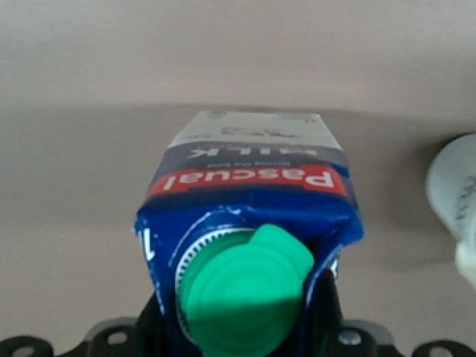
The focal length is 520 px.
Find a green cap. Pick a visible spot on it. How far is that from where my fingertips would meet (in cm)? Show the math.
Where the fingertips would meet: at (247, 317), depth ≈ 16.4 cm
Green cap: at (241, 283), depth ≈ 12.1 cm
Ahead = object depth - fingertip depth = 12.1 - 16.4 = -4.3 cm
Right of the fingertips ≈ 0.1 cm
Down from the fingertips ≈ -2.4 cm
Straight-line distance = √(ahead² + right² + down²) = √((-4.3)² + 0.1² + (-2.4)²) = 4.9 cm
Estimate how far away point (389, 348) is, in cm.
12.0
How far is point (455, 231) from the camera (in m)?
0.342
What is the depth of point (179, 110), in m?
0.378
